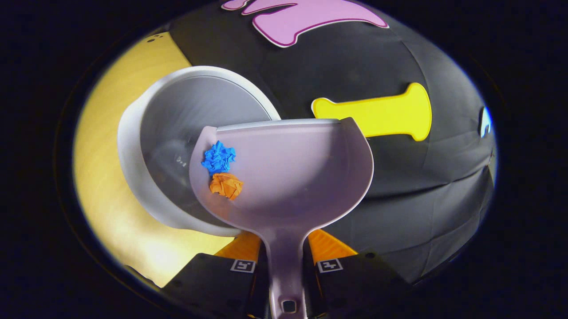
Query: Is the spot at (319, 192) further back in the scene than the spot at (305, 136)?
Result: no
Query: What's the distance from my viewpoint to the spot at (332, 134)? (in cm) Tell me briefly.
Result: It's 18.4 centimetres away.
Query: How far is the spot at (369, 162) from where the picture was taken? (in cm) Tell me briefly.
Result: The depth is 13.0 centimetres.
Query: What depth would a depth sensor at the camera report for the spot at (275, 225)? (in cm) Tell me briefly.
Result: 12.4 centimetres from the camera.
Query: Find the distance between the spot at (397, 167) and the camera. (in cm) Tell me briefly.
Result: 41.0 centimetres or so.
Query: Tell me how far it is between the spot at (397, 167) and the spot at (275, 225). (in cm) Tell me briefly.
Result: Straight line: 51.9 centimetres.
